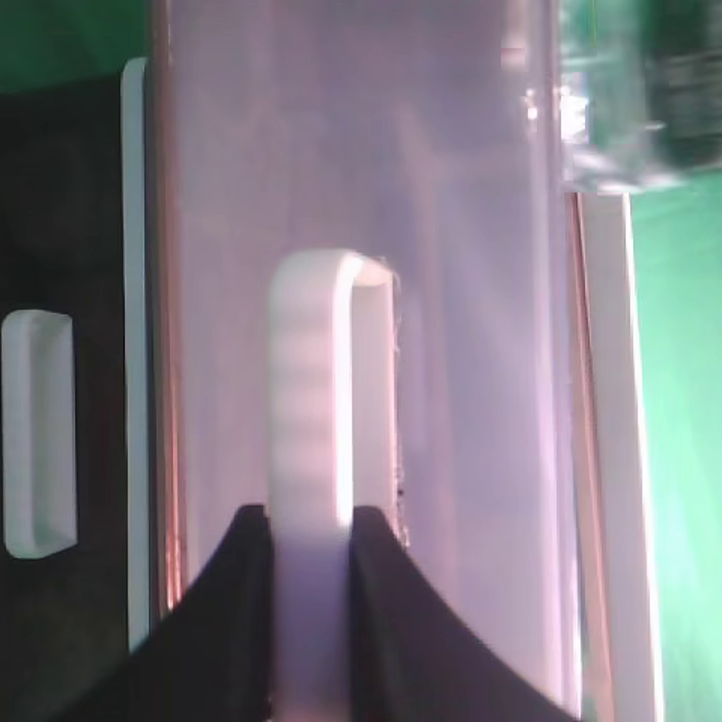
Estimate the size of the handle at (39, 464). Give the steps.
Physical span ≈ 10.1 cm
Endpoints: (36, 310), (41, 556)
Span in pixels = √((41 − 36)² + (556 − 310)²) = 246 px
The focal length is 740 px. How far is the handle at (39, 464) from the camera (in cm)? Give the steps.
Distance = focal length × physical span / span in pixels = 740 × 10.1 / 246 = 30.4 cm
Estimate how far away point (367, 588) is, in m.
0.09
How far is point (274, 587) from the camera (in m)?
0.10
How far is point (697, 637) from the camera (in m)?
0.41
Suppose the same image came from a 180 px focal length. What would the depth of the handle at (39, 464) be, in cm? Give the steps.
Distance = focal length × physical span / span in pixels = 180 × 10.1 / 246 = 7.4 cm
